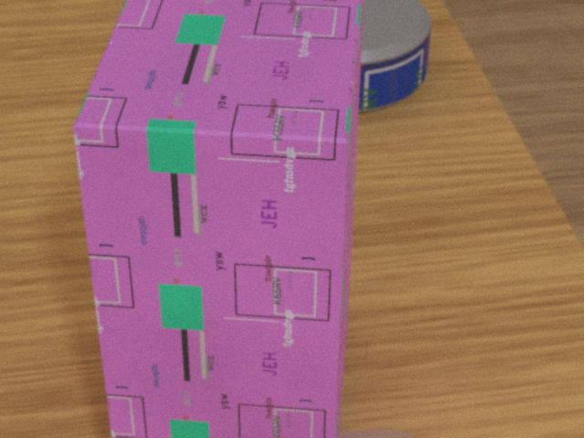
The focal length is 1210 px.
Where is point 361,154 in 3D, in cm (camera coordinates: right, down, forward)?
(3.2, -2.9, 55.2)

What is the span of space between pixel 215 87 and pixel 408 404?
175 mm

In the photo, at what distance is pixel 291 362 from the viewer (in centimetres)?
32.8

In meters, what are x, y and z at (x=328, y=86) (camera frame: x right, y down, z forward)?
(0.009, -0.033, 0.300)

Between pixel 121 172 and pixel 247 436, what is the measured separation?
3.81 inches

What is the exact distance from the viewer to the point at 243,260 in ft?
1.008

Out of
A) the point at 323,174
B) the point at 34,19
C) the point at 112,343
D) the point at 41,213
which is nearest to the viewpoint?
the point at 323,174

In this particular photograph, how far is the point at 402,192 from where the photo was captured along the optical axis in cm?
53.0

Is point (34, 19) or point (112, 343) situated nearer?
point (112, 343)

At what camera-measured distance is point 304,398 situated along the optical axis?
1.104ft

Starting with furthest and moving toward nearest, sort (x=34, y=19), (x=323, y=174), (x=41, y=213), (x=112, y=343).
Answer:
(x=34, y=19) > (x=41, y=213) > (x=112, y=343) > (x=323, y=174)

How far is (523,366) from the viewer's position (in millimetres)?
446

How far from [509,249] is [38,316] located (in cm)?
19.3

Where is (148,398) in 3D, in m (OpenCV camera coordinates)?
(-0.041, 0.051, 0.342)

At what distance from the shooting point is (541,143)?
2.071m

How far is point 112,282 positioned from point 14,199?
22.2 centimetres

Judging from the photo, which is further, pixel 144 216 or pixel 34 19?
pixel 34 19

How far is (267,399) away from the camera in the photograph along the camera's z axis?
0.338 m

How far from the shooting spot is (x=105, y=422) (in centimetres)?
42.3

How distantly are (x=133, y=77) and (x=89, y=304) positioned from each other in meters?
0.186

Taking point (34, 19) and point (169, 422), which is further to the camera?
point (34, 19)

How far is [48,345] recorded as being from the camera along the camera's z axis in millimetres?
453

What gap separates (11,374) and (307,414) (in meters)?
0.147
